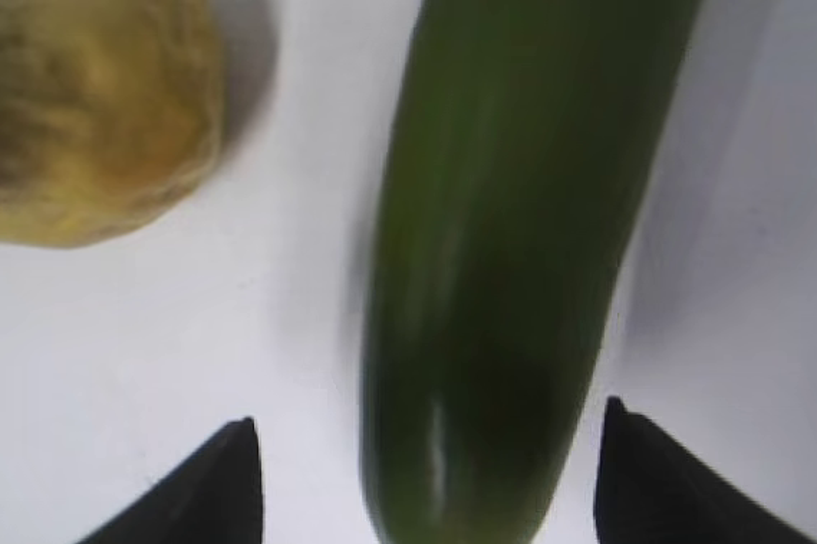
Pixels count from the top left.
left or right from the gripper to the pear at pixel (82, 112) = left
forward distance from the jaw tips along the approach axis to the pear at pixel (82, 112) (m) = 0.017
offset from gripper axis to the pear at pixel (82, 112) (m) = left 0.054, up 0.055
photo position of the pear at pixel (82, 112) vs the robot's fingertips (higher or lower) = higher
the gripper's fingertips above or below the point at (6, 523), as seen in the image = above
